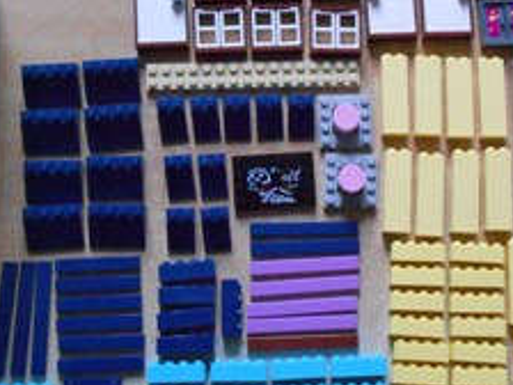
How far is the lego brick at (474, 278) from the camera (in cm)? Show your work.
Edge pixels: (449, 277), (505, 278)
Physical size ≈ 3.4 cm
Apparent size = √((505 − 449)² + (278 − 277)²) = 56 px
Focal length ≈ 770 px
Depth = focal length × physical size ÷ apparent size = 770 × 3.4 ÷ 56 = 46.8 cm
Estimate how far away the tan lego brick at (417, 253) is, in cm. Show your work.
Edge pixels: (389, 251), (445, 253)
Physical size ≈ 3.3 cm
Apparent size = √((445 − 389)² + (253 − 251)²) = 56 px
Depth = focal length × physical size ÷ apparent size = 770 × 3.3 ÷ 56 = 45.4 cm
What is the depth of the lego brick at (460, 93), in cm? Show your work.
Edge pixels: (459, 57), (460, 139)
Physical size ≈ 5.0 cm
Apparent size = √((460 − 459)² + (139 − 57)²) = 82 px
Depth = focal length × physical size ÷ apparent size = 770 × 5.0 ÷ 82 = 47.0 cm
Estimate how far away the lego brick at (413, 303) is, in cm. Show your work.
Edge pixels: (388, 301), (445, 302)
Physical size ≈ 3.3 cm
Apparent size = √((445 − 388)² + (302 − 301)²) = 57 px
Depth = focal length × physical size ÷ apparent size = 770 × 3.3 ÷ 57 = 44.6 cm
